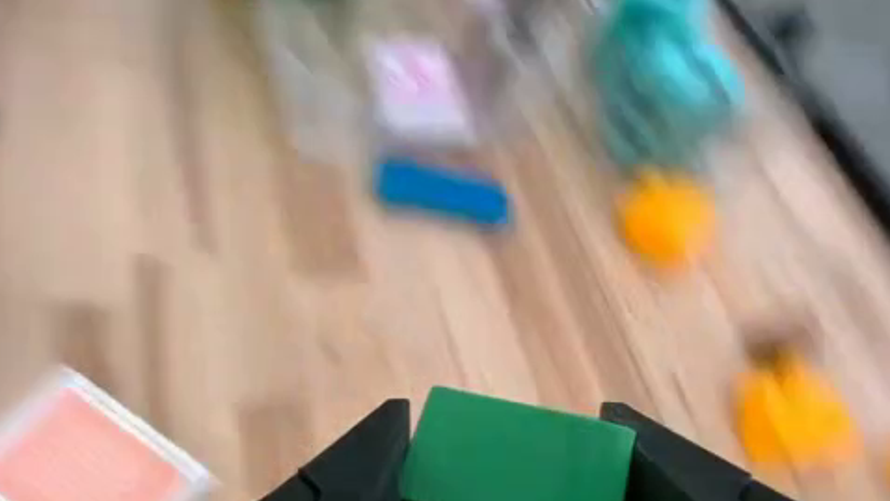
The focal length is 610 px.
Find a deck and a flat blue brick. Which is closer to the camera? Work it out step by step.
Deck: at (80, 459), depth ≈ 27.8 cm
Flat blue brick: at (438, 190), depth ≈ 42.7 cm
Depths: 27.8 < 42.7
Closer: deck
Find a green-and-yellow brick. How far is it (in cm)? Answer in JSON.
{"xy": [516, 488], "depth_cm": 8.8}
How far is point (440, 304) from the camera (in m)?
0.393
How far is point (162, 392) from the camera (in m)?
0.322
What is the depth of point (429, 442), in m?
0.093
